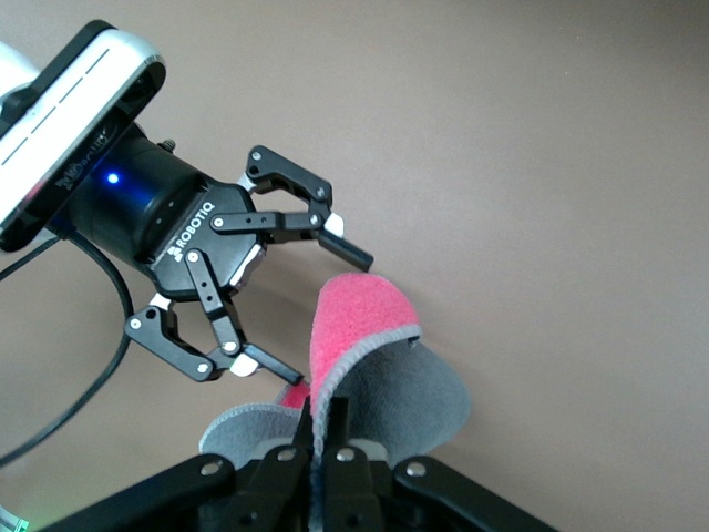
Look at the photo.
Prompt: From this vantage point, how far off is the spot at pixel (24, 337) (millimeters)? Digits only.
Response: 562

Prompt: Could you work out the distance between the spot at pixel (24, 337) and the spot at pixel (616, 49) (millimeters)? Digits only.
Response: 797

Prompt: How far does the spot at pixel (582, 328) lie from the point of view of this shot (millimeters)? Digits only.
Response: 447

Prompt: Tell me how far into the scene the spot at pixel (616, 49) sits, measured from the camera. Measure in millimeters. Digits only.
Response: 457

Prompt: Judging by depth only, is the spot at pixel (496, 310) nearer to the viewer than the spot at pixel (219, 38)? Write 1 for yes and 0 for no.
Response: 1

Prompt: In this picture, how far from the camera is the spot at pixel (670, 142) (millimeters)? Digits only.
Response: 442

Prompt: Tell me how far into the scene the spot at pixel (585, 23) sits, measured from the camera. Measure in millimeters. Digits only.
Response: 465

